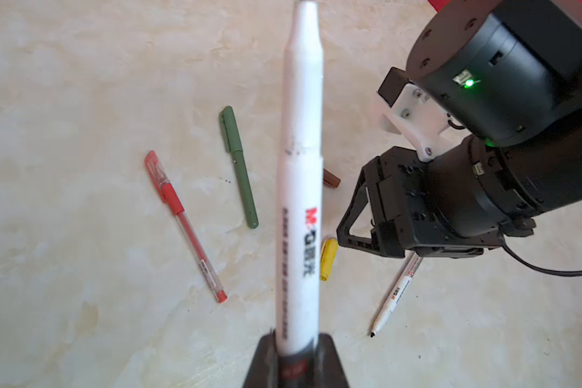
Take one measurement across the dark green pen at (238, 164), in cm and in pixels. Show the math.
Real span ≈ 13.3 cm
Edges: (224, 108), (254, 227)
Span in pixels = √((254 - 224)² + (227 - 108)²) = 123 px
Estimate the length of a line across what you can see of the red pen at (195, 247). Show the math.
Real span ≈ 15.1 cm
Edges: (147, 154), (224, 301)
Span in pixels = √((224 - 147)² + (301 - 154)²) = 166 px
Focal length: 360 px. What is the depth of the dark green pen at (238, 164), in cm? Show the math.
Distance from the camera = focal length · real span / span in pixels = 360 · 13.3 / 123 = 38.9 cm
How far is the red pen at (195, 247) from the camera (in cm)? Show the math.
Distance from the camera = focal length · real span / span in pixels = 360 · 15.1 / 166 = 32.7 cm
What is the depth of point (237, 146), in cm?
39.3
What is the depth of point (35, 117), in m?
0.34
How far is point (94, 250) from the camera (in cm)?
29.7
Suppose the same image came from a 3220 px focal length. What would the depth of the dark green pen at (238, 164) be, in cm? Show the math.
Distance from the camera = focal length · real span / span in pixels = 3220 · 13.3 / 123 = 348.2 cm
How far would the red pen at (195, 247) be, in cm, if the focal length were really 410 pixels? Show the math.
Distance from the camera = focal length · real span / span in pixels = 410 · 15.1 / 166 = 37.3 cm
